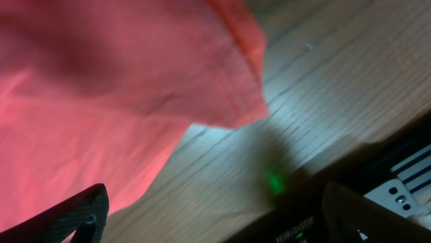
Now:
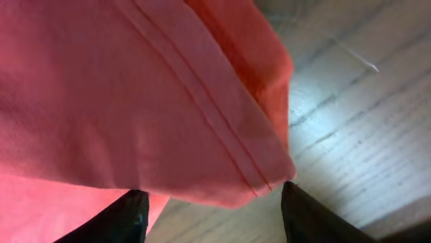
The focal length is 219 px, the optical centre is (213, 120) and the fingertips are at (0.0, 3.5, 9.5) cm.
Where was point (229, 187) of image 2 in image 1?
[229, 114]
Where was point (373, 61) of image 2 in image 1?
[310, 42]
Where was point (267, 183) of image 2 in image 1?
[251, 114]
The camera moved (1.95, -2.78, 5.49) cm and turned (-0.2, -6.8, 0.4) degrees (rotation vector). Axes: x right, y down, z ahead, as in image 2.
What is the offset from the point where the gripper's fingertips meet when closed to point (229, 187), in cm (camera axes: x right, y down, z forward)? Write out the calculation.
Match in image 1: (229, 114)
Lens distortion: small
With the camera's turn undone = (229, 114) rotated by (0.2, 6.8, -0.4) degrees = (255, 113)
Parallax in y = 113 - 187 = -74 px
Pixels from centre = 113 - 120 = -7 px
Depth = (focal length * move down - pixels from centre * move ahead) / parallax = (219 * (-2.78) - (-7) * 5.49) / (-74) = (-608.82 - (-38.43)) / (-74) = -570.39 / (-74) = 7.7 cm
Right of the camera = (x - centre x) * depth / focal length = (229 - 213) * 7.7 / 219 = 0.6 cm
Down from the camera = (y - centre y) * depth / focal length = (187 - 120) * 7.7 / 219 = 2.4 cm
Offset = (right, down, depth) - fingertips = (0.6, 2.4, 7.7) - (0.0, 3.5, 9.5) = (0.6, -1.1, -1.8) cm
Is that point where the fingertips would close? maybe
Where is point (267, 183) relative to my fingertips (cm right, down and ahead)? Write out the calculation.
Match in image 1: (251, 114)
Lens distortion: small
With the camera's turn undone = (251, 114) rotated by (0.2, 6.8, -0.4) degrees = (278, 113)
Parallax in y = 113 - 183 = -70 px
Pixels from centre = 113 - 120 = -7 px
Depth = (focal length * move down - pixels from centre * move ahead) / parallax = (219 * (-2.78) - (-7) * 5.49) / (-70) = (-608.82 - (-38.43)) / (-70) = -570.39 / (-70) = 8.1 cm
Right of the camera = (x - centre x) * depth / focal length = (267 - 213) * 8.1 / 219 = 2.0 cm
Down from the camera = (y - centre y) * depth / focal length = (183 - 120) * 8.1 / 219 = 2.3 cm
Offset = (right, down, depth) - fingertips = (2.0, 2.3, 8.1) - (0.0, 3.5, 9.5) = (2.0, -1.2, -1.4) cm
Is that point where the fingertips would close? maybe
